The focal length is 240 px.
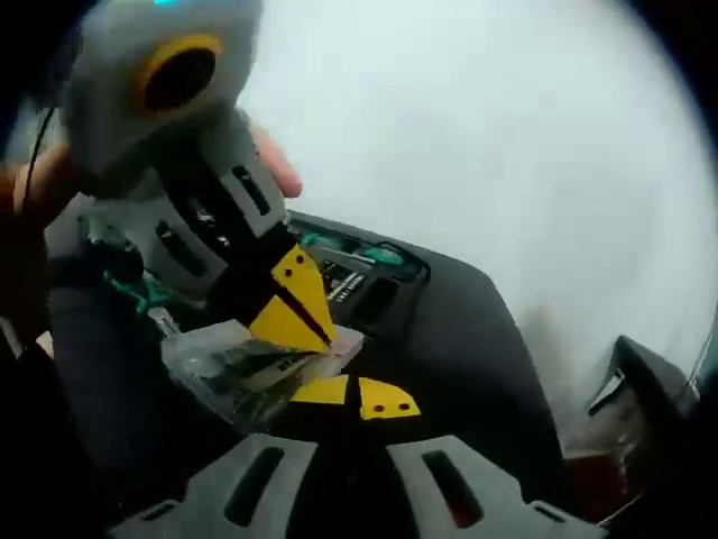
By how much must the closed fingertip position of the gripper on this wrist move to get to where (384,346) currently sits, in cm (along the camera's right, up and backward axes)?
(0.9, -0.2, -4.0)

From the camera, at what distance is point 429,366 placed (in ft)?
0.56

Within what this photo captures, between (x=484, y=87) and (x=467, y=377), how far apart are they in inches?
27.30

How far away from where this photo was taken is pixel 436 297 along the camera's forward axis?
0.30 meters

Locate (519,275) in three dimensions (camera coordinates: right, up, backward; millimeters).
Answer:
(464, -20, -561)

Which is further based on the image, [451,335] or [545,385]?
[545,385]

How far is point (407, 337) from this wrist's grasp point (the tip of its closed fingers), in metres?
0.07

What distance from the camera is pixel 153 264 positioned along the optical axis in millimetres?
64

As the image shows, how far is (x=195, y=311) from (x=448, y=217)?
1.966 feet

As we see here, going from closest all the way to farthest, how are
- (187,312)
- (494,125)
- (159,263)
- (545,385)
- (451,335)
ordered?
(159,263) → (187,312) → (451,335) → (494,125) → (545,385)

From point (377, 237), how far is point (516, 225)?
386mm

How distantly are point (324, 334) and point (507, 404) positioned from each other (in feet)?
0.55

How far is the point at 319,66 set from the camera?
1.830 feet

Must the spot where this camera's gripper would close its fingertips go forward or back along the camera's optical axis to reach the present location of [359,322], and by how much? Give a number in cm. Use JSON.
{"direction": "forward", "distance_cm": 6.1}

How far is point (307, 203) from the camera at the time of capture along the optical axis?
71.6 centimetres

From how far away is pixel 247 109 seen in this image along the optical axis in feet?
2.23

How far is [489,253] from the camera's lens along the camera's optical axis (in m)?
0.58

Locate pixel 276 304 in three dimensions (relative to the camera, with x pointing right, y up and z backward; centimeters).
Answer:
(-3.5, -1.6, -9.8)

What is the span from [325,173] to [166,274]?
66.4 centimetres

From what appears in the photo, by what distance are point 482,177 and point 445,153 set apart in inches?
4.62

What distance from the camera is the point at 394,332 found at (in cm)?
18.6

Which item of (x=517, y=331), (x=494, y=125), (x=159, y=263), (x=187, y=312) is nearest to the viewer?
(x=159, y=263)

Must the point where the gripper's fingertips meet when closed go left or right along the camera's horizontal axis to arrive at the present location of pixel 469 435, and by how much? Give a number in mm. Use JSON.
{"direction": "right", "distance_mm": 64}

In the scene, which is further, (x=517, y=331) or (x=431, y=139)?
(x=431, y=139)

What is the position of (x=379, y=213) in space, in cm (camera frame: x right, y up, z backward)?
(6.4, 15.4, -65.3)

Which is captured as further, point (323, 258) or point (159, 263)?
point (323, 258)

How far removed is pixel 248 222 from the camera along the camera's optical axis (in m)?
0.09
